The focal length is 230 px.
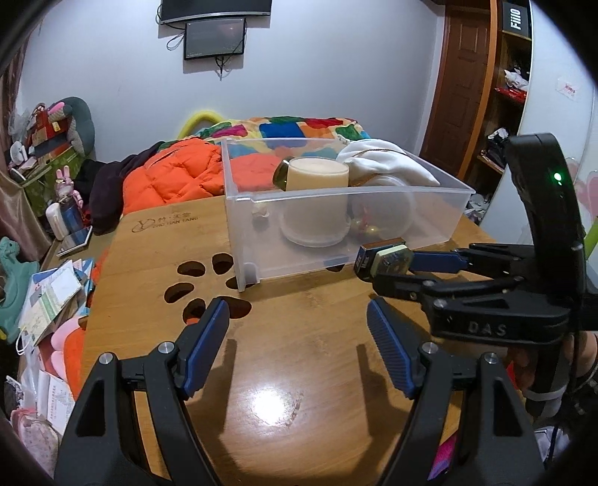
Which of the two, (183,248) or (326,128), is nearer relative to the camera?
(183,248)

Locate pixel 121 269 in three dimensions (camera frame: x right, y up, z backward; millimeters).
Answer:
(-168, -27, -167)

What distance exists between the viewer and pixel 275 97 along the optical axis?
1450mm

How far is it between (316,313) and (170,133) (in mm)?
1700

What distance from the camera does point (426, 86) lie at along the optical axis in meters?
1.710

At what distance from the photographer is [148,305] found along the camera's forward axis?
0.476ft

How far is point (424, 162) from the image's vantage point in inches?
10.39

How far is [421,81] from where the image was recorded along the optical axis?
165.1 centimetres

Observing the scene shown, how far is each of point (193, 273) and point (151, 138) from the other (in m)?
1.639

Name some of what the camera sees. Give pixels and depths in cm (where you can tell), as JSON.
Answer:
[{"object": "orange jacket", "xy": [168, 176], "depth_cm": 32.7}, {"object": "clear plastic bin", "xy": [311, 258]}, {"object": "cream candle jar", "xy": [318, 178], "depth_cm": 17.3}, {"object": "wooden table", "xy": [299, 355], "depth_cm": 13.0}]

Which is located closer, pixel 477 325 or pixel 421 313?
pixel 477 325

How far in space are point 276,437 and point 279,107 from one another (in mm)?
1814

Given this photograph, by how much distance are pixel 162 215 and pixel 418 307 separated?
0.941ft

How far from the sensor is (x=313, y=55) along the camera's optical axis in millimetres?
1292

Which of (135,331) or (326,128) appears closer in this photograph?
(135,331)

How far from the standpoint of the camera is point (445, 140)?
1.780m

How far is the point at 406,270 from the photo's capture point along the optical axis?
189 millimetres

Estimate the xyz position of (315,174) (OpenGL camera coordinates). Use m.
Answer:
(0.012, 0.052, -0.172)
